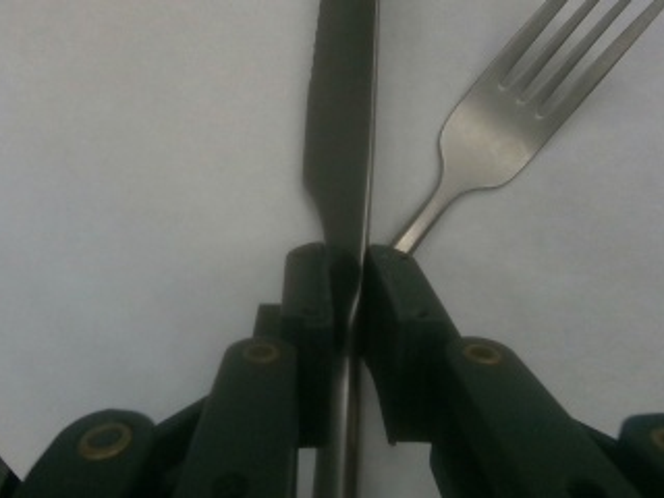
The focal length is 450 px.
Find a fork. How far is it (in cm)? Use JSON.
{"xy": [507, 119], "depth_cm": 11.5}
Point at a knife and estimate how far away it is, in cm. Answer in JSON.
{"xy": [339, 135], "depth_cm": 9.6}
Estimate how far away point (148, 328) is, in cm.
12.1
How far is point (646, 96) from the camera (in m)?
0.116
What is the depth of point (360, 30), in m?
0.096
